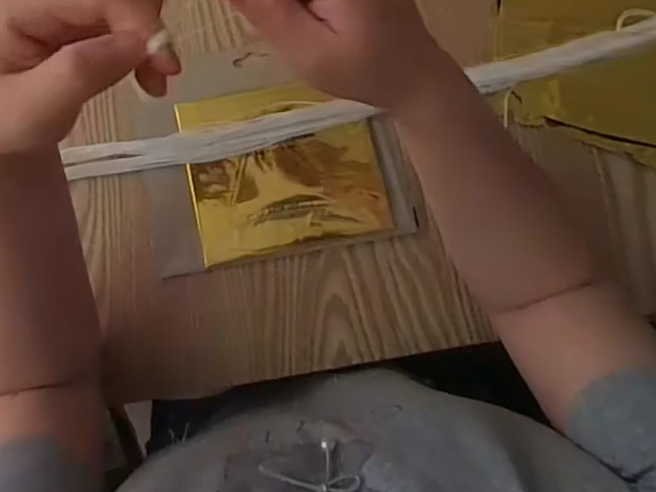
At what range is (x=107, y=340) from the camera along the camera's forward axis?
439mm

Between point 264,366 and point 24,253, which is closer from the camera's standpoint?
point 24,253

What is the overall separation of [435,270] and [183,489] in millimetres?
247

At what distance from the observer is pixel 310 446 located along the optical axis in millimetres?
331

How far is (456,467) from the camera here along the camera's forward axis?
301 millimetres

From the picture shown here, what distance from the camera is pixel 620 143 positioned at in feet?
1.598

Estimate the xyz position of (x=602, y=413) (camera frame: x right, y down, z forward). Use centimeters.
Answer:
(13.0, 7.9, 32.4)

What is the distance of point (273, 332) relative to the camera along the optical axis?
45.8 centimetres

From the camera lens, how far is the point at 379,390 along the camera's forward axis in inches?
15.54

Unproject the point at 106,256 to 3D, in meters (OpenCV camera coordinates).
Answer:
(-0.170, 0.008, 0.447)

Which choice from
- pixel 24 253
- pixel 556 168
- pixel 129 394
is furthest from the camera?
pixel 556 168

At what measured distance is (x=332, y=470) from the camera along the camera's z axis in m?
0.315

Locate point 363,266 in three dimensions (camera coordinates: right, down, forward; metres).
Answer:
(0.023, 0.014, 0.465)

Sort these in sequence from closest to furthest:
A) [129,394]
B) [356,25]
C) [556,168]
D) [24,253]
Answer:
[356,25] < [24,253] < [129,394] < [556,168]

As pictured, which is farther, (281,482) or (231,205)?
(231,205)

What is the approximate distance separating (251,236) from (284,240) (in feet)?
0.084

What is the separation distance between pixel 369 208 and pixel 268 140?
9.1 centimetres

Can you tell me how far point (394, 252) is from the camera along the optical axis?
0.467 metres

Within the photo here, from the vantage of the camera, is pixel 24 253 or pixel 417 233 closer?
pixel 24 253

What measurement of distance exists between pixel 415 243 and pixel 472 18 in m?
0.176

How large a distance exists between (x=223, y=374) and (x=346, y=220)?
14.6 centimetres

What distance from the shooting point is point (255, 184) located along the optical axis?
456 mm

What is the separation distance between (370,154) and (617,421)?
0.229 metres
